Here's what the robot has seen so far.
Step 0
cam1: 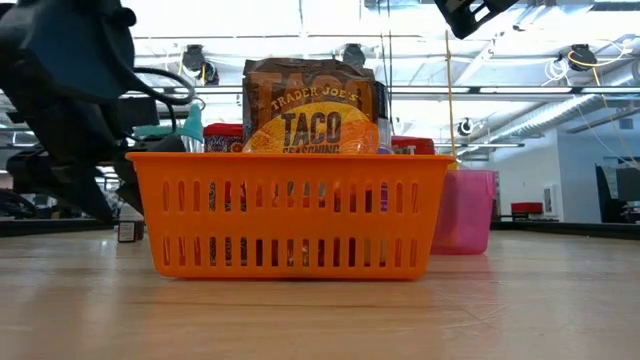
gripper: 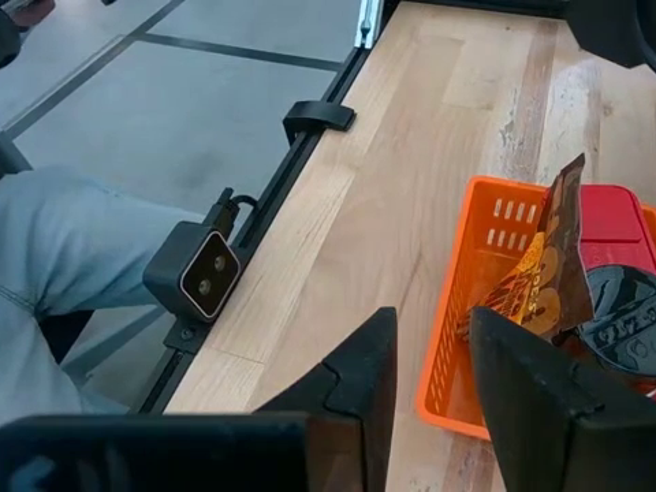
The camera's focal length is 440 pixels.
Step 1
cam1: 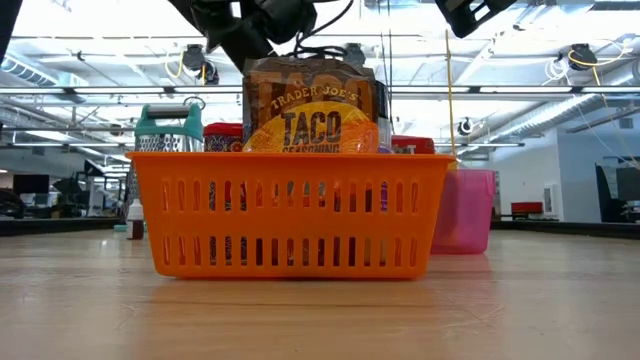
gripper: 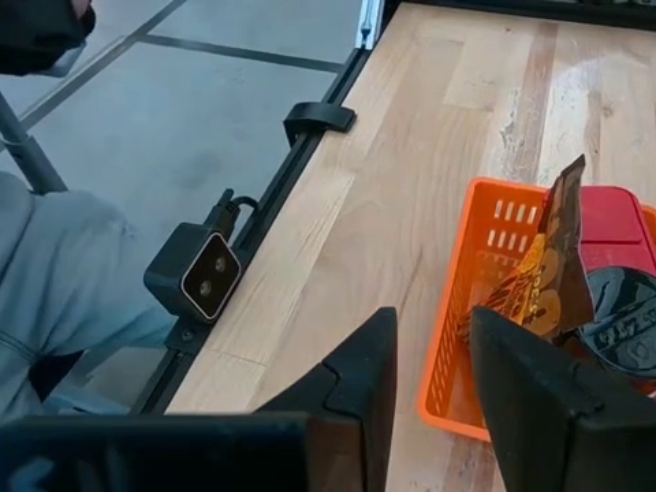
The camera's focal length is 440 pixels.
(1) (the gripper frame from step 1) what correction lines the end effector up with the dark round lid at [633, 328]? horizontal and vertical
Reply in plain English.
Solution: Correction is 74 mm to the right and 24 mm down.
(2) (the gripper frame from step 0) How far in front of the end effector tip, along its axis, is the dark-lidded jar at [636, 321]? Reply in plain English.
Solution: It's 40 mm.
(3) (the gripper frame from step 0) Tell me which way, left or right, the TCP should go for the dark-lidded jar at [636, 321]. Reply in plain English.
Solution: Looks like right.
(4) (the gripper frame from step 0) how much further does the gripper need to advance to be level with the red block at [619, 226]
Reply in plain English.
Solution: About 119 mm, forward only.
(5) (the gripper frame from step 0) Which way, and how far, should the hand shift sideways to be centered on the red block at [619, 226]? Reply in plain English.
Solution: Around 107 mm to the right.
